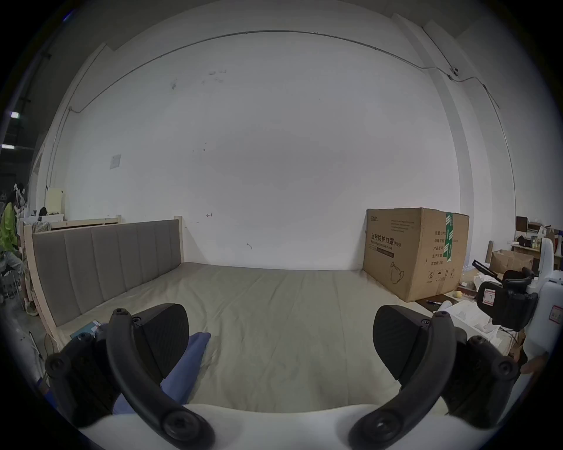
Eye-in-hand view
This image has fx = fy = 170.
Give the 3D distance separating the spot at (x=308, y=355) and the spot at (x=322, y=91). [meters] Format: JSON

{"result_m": 1.806}

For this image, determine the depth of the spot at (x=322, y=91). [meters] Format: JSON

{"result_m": 1.165}

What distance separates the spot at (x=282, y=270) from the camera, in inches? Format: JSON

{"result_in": 47.8}

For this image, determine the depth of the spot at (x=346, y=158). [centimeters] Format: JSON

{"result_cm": 121.4}

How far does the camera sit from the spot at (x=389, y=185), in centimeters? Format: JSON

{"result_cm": 121.8}

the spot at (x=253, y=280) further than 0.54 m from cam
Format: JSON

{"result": true}

